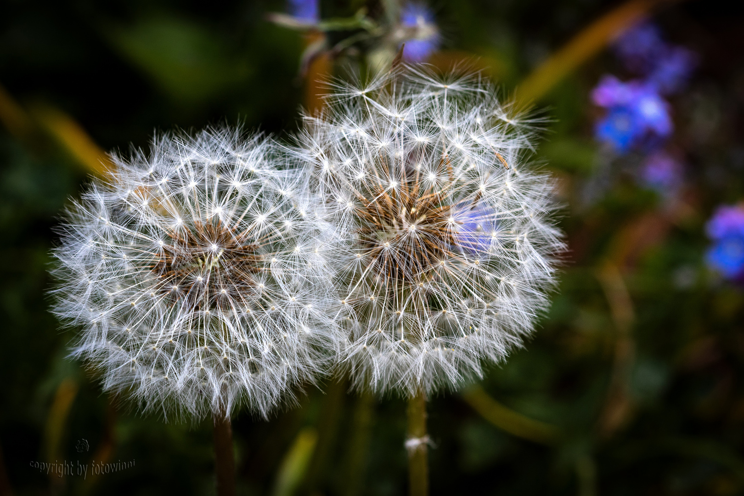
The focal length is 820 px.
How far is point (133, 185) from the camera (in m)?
0.105
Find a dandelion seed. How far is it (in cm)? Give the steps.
Pixel: (431, 228)
Edges: (414, 67), (452, 386)
Apparent span = √((452 - 414)² + (386 - 67)²) = 321 px
True span ≈ 4.2 cm
Distance = focal length · true span / apparent span = 820 · 4.2 / 321 = 10.7 cm
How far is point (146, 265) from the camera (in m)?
0.103
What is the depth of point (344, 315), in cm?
10.2
